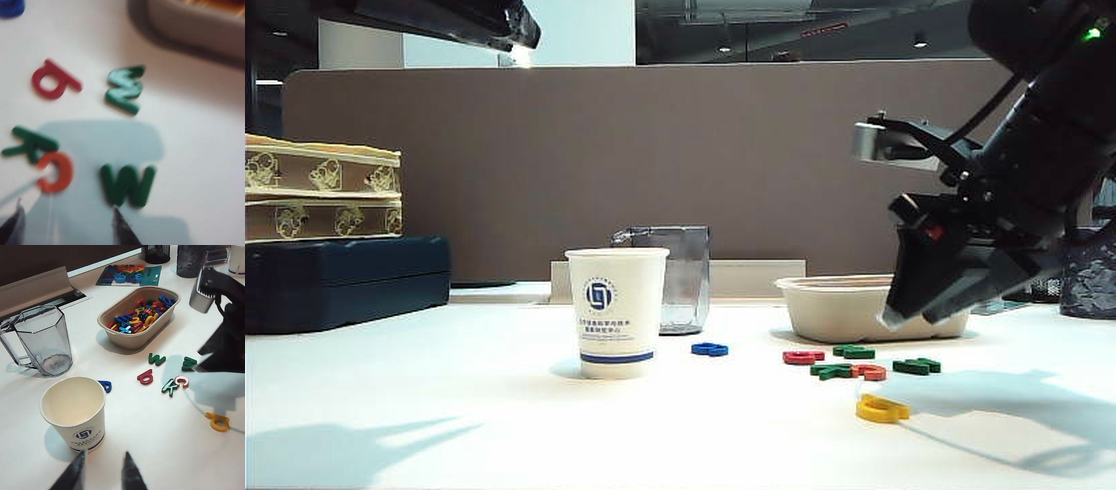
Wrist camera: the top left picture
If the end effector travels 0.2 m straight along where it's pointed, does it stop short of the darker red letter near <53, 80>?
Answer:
no
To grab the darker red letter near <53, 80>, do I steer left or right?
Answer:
Left, I think.
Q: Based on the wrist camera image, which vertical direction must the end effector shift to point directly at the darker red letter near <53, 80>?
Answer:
Up, in its own frame.
